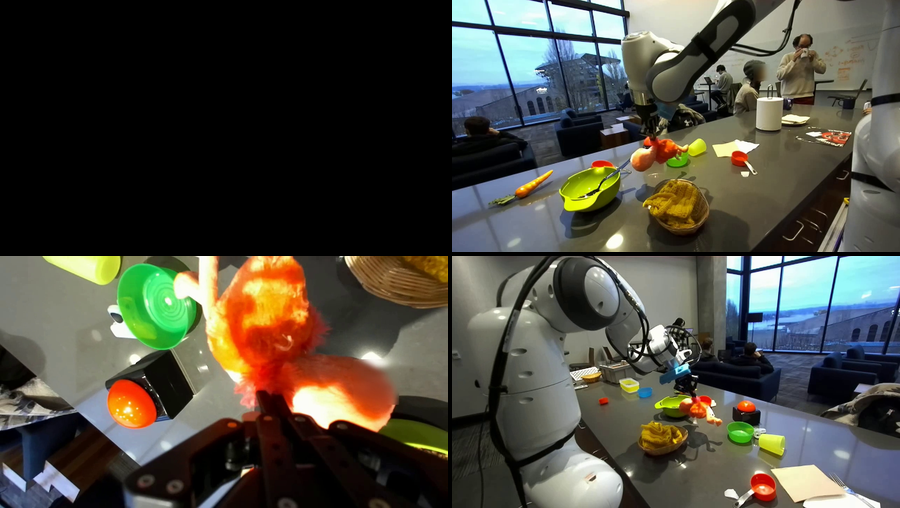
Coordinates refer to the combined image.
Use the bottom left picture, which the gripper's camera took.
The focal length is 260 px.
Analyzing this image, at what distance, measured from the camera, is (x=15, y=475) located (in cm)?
303.4

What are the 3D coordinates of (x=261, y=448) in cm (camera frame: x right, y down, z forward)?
(1.4, 2.5, 9.7)

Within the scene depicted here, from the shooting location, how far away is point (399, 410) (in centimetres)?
33.4

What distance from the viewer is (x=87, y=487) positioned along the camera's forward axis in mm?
2187

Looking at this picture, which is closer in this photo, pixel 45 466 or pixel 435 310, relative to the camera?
pixel 435 310

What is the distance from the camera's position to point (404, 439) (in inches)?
10.42

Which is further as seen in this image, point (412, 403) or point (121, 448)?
point (121, 448)

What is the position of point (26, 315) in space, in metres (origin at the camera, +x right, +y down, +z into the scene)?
(-0.443, -0.150, 0.575)

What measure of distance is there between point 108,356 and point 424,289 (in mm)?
506

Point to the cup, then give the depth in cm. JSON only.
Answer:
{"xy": [145, 294], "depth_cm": 40.1}

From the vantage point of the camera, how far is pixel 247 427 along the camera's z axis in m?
0.128

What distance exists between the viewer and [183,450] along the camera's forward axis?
0.101m

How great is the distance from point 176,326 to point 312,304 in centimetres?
20.8

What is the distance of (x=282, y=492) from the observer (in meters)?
0.073

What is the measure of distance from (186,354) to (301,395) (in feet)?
0.994

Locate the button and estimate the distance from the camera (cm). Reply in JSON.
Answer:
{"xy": [136, 401], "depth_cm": 38.7}

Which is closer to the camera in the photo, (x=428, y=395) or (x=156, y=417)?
(x=428, y=395)

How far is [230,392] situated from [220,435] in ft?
1.065

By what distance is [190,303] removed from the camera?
351mm
